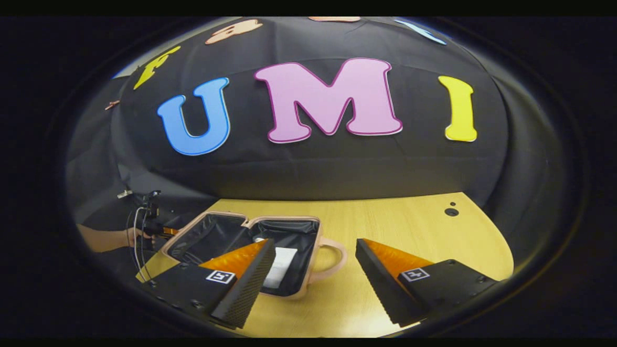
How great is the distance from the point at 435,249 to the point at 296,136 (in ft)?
1.768

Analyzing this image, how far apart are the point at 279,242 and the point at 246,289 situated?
370mm

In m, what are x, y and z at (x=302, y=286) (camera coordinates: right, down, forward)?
(-0.012, 0.236, 0.222)

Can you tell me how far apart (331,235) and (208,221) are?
1.539 feet

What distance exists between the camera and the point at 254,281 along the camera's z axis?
7.5 centimetres

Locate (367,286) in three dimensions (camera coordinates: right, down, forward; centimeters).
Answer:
(12.6, 26.4, 22.9)

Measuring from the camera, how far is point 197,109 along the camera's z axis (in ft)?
1.260

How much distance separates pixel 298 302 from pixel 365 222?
329mm

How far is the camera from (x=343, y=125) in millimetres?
410

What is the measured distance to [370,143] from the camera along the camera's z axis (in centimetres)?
42.8

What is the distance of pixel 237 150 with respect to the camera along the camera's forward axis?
49.6cm

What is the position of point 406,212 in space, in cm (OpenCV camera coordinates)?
(32.5, 13.8, 43.5)

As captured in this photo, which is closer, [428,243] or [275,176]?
[428,243]

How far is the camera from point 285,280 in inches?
10.81

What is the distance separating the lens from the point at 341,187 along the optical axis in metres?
0.536

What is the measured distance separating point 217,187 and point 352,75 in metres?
0.666

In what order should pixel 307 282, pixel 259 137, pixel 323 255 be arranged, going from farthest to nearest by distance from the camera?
pixel 259 137, pixel 323 255, pixel 307 282

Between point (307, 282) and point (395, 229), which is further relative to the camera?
point (395, 229)

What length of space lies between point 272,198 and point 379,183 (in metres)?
0.409

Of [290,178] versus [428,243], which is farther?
[290,178]

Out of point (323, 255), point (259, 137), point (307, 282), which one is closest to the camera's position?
point (307, 282)

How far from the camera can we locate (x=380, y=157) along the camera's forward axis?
0.449 meters

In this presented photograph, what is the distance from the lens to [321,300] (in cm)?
21.6
